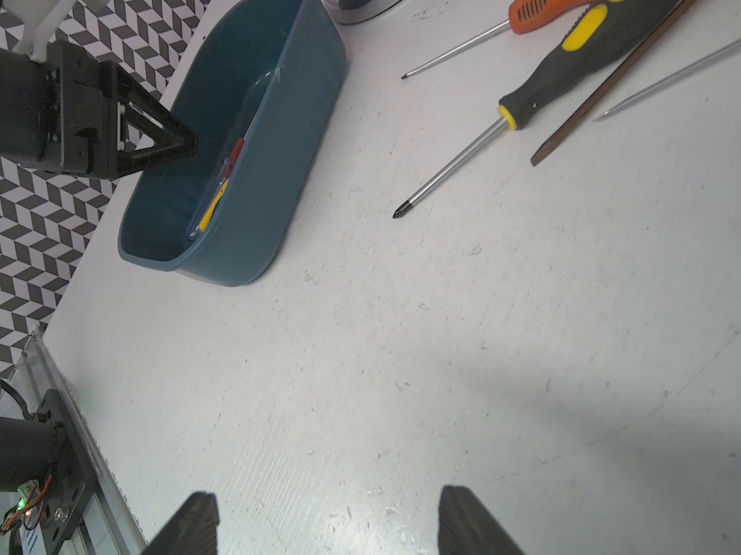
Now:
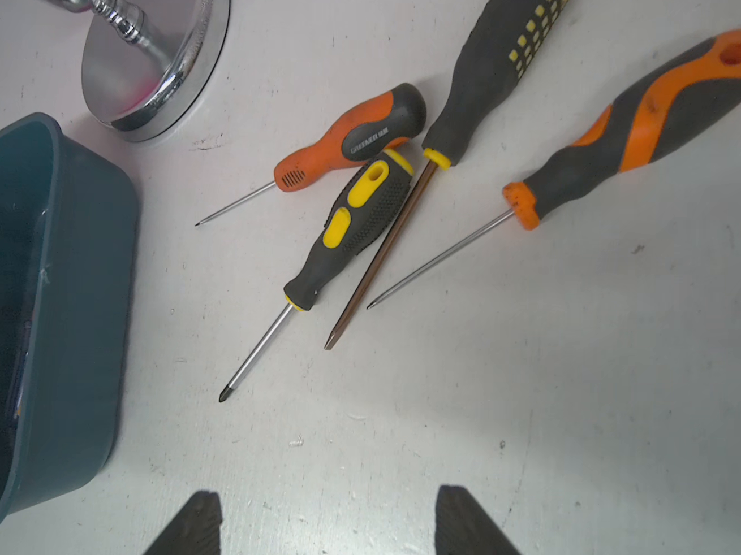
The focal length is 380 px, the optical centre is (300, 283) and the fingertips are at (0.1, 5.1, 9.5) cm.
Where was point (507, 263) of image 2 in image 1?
out of view
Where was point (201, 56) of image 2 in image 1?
out of view
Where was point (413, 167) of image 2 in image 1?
out of view
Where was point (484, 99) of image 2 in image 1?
out of view
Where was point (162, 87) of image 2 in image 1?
out of view
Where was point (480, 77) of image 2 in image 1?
out of view
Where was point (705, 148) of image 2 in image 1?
out of view
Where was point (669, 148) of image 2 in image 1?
out of view
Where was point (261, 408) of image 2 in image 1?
[437, 223]
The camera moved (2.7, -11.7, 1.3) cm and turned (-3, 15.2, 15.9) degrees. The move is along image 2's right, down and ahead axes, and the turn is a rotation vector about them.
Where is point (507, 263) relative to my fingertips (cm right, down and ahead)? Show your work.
Same point in image 1: out of view, so can't triangulate
Depth by eye ≈ 15.5 cm
Right of the camera = (x − centre x) × depth / focal length = (507 − 300) × 15.5 / 380 = 8.4 cm
Down from the camera = (y − centre y) × depth / focal length = (263 − 283) × 15.5 / 380 = -0.8 cm
From the fingertips = (right, down, depth) − fingertips = (8.4, -0.8, 15.5) − (0.1, 5.1, 9.5) = (8.3, -5.9, 6.0) cm
Is that point where the fingertips would close? no
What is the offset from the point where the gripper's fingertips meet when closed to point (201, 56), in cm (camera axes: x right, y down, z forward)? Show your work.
Same point in image 1: out of view, so can't triangulate
Depth by eye ≈ 26.3 cm
Right of the camera ≈ -7.0 cm
Down from the camera ≈ -14.8 cm
From the fingertips = (right, down, depth) − fingertips = (-7.0, -14.8, 26.3) − (0.1, 5.1, 9.5) = (-7.1, -19.9, 16.8) cm
Is that point where the fingertips would close? no
